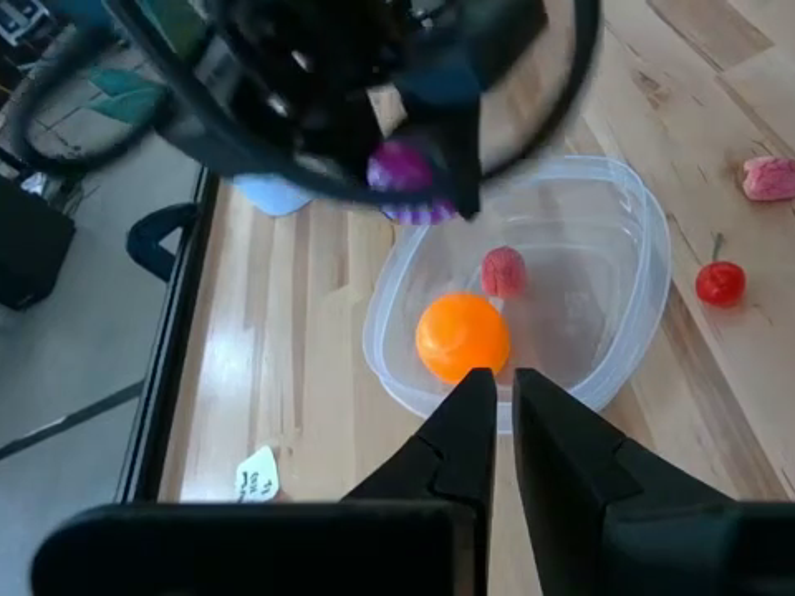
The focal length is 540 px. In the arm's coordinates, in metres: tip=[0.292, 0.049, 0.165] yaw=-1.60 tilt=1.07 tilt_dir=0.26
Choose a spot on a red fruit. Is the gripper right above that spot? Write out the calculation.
Red fruit: at (721, 275)
Going straight down, the gripper lands at: (671, 558)
Gap right in the picture: about 0.056 m
Gap up in the picture: about 0.125 m
Picture right, in the arm's axes = (cos(yaw), sin(yaw)) = (cos(-1.60), sin(-1.60)) = (-0.029, -1.000)
Picture up, in the arm's axes = (-sin(yaw), cos(yaw)) = (1.000, -0.029)
Move = gap right * picture right + gap up * picture up = 0.056 * (-0.029, -1.000) + 0.125 * (1.000, -0.029) = (0.123, -0.060) m
Goal = tip + move = (0.292, 0.049) + (0.123, -0.060) = (0.415, -0.011) m
Distance to move = sqrt(0.123^2 + (-0.060)^2) = 0.137 m
Lined up (within 0.02 m)? 0.137 >= 0.02, so no
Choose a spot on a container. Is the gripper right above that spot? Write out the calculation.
Container: at (575, 214)
Going straight down, the gripper lands at: (671, 558)
Gap right in the picture: about -0.012 m
Gap up in the picture: about 0.212 m
Picture right, in the arm's axes = (cos(yaw), sin(yaw)) = (cos(-1.60), sin(-1.60)) = (-0.029, -1.000)
Picture up, in the arm's axes = (-sin(yaw), cos(yaw)) = (1.000, -0.029)
Move = gap right * picture right + gap up * picture up = -0.012 * (-0.029, -1.000) + 0.212 * (1.000, -0.029) = (0.212, 0.006) m
Goal = tip + move = (0.292, 0.049) + (0.212, 0.006) = (0.504, 0.055) m
Distance to move = sqrt(0.212^2 + 0.006^2) = 0.212 m
Lined up (within 0.02 m)? 0.212 >= 0.02, so no
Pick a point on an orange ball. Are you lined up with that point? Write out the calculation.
Orange ball: at (461, 336)
Going straight down, the gripper lands at: (671, 558)
Gap right in the picture: about -0.078 m
Gap up in the picture: about 0.113 m
Picture right, in the arm's axes = (cos(yaw), sin(yaw)) = (cos(-1.60), sin(-1.60)) = (-0.029, -1.000)
Picture up, in the arm's axes = (-sin(yaw), cos(yaw)) = (1.000, -0.029)
Move = gap right * picture right + gap up * picture up = -0.078 * (-0.029, -1.000) + 0.113 * (1.000, -0.029) = (0.115, 0.075) m
Goal = tip + move = (0.292, 0.049) + (0.115, 0.075) = (0.407, 0.124) m
Distance to move = sqrt(0.115^2 + 0.075^2) = 0.137 m
Lined up (within 0.02 m)? 0.137 >= 0.02, so no
